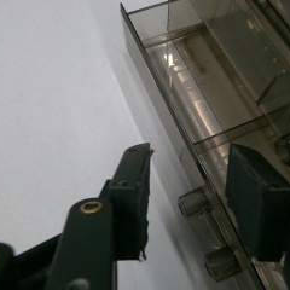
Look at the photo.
gripper aperture needed for the small knob @ (x=192, y=202), in cm? 1.1 centimeters
